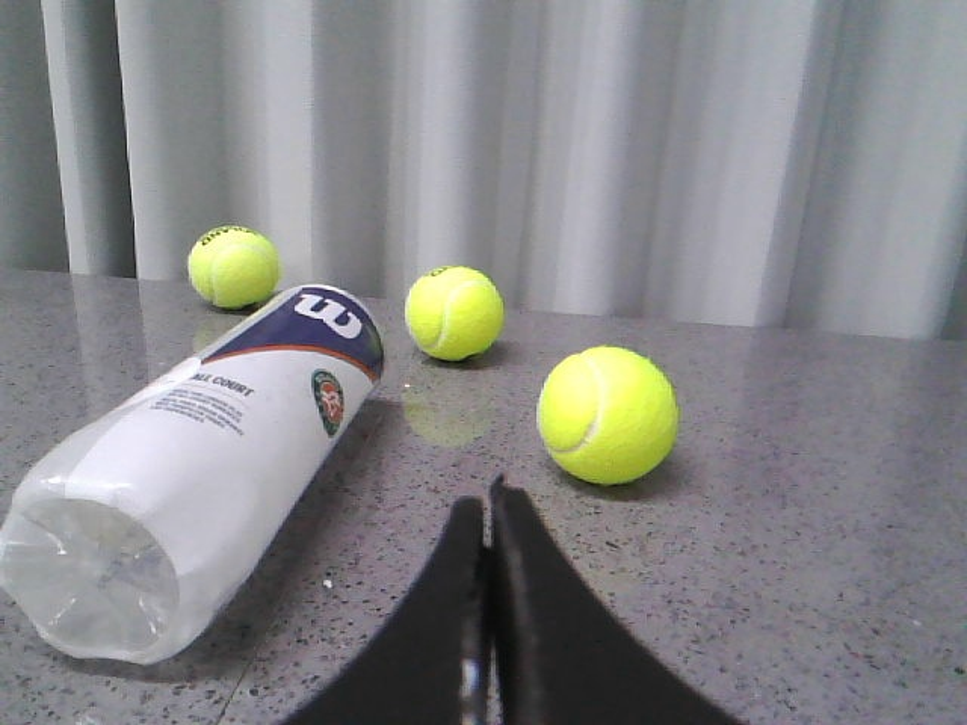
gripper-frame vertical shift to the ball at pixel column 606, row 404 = 2.8 inches down
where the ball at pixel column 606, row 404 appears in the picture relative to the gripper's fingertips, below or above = above
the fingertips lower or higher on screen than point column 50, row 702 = higher
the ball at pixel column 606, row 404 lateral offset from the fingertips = 2.1 inches to the right
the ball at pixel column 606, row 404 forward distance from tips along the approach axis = 8.2 inches
